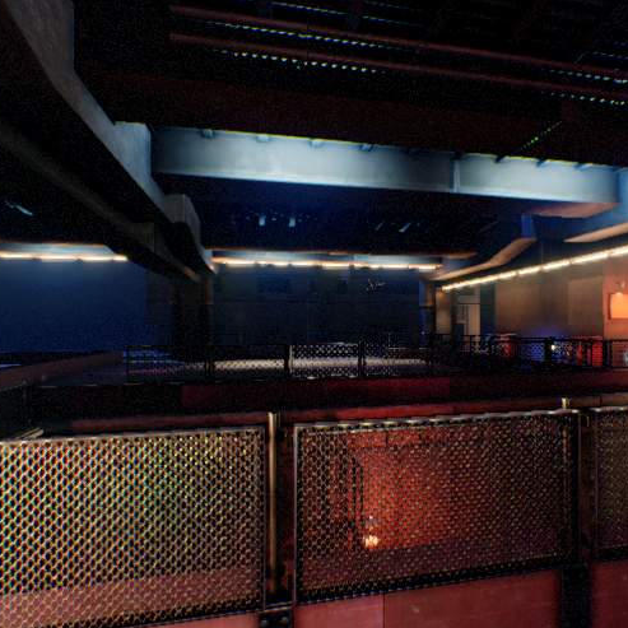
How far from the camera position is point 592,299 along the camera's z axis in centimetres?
2470

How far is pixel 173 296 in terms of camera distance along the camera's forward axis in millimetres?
34272

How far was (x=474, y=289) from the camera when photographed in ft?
161

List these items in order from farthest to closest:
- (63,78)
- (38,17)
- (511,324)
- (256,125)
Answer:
(511,324), (256,125), (63,78), (38,17)

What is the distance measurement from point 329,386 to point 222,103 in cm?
874

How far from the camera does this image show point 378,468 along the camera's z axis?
13716mm

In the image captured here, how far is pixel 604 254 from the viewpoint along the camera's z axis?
18520 mm

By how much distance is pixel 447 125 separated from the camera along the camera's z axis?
9858 mm

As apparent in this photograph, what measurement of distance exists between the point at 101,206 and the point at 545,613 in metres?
14.4

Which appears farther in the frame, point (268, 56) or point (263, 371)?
point (263, 371)

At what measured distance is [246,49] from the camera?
8.26 m

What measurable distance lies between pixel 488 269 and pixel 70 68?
85.4 ft

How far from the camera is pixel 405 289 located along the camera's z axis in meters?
48.7

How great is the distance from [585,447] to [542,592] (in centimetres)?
1475

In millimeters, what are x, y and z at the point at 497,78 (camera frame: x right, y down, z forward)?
(4119, -5266, 8910)

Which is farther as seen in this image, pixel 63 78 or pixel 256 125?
pixel 256 125

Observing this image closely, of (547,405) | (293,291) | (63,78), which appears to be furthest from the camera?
(293,291)

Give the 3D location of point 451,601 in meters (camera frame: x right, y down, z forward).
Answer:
(1.06, 2.20, 2.99)

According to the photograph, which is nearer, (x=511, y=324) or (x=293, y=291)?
(x=511, y=324)

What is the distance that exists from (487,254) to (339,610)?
84.7 feet

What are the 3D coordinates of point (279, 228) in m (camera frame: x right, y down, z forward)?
(-1.98, -5.21, 25.25)

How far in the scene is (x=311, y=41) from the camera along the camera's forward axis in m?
8.79

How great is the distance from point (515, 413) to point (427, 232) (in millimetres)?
24982
